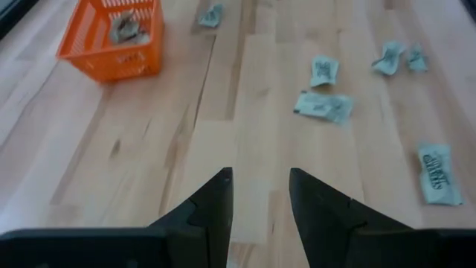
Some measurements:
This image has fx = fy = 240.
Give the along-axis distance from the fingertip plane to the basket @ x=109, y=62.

Approximately 0.204 metres.

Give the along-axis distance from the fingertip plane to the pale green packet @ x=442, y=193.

Approximately 0.085 metres.

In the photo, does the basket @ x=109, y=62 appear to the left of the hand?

yes

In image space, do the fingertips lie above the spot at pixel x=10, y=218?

Yes.

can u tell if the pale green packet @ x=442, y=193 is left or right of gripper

From what I can see, right.

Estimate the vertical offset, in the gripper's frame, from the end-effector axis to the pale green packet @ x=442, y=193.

The gripper should go 0.065 metres down.

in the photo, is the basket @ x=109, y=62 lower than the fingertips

No.

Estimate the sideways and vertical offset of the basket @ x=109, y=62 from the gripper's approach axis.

Move the gripper 0.168 metres left and 0.041 metres up.

